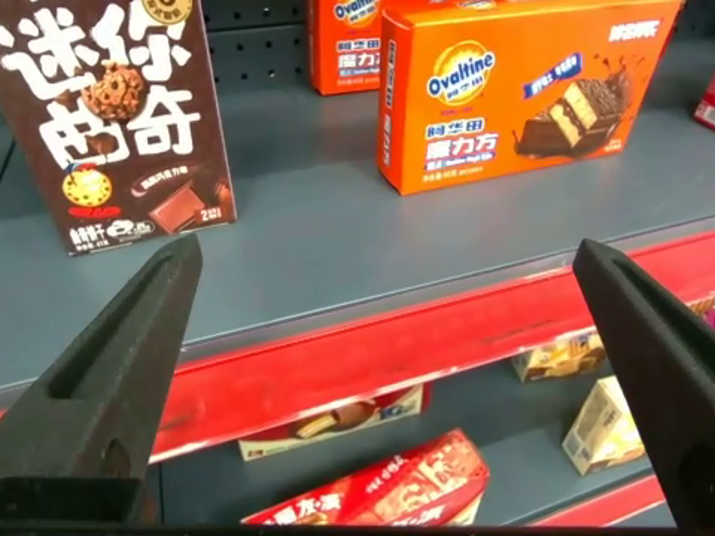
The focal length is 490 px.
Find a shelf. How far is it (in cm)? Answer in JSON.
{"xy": [329, 253], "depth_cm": 26.7}
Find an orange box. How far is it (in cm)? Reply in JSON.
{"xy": [523, 90], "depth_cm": 29.7}
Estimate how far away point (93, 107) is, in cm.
22.4
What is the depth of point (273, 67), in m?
0.468
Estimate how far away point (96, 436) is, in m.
0.070
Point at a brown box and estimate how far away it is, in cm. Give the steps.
Pixel: (106, 104)
Opposite edges: (13, 128), (215, 93)
Apparent size = √((215 - 13)² + (128 - 93)²) = 205 px
Real size ≈ 9.2 cm
Depth = focal length · real size / apparent size = 490 · 9.2 / 205 = 22.0 cm
